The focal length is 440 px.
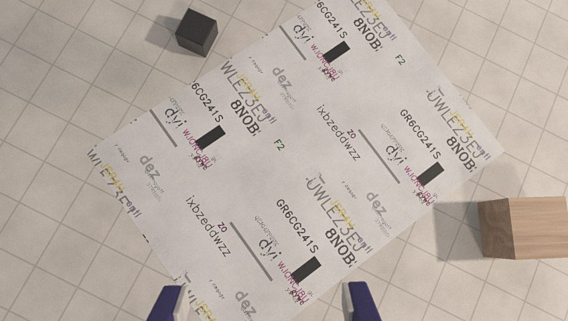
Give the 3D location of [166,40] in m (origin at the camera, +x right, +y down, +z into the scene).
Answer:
(-0.103, -0.105, 0.386)

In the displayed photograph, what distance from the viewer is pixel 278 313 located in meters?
0.355

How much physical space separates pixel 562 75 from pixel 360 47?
0.636ft

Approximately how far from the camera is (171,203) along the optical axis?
362mm

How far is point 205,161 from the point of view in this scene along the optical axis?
14.59 inches

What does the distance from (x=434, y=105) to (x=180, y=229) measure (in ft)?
0.810

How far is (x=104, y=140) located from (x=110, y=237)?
0.264 ft

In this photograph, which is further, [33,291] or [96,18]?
[96,18]

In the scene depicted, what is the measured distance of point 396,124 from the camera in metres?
0.390

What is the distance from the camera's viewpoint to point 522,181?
0.391 metres

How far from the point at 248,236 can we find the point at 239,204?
1.08 inches

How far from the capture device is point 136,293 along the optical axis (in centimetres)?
34.9

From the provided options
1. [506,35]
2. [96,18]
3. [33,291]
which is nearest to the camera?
[33,291]

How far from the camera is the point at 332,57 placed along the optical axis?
39.6 centimetres

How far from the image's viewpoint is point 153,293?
35.0cm

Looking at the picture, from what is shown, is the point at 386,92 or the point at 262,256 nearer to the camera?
the point at 262,256

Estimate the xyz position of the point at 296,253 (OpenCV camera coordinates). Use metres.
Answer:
(0.010, 0.077, 0.364)
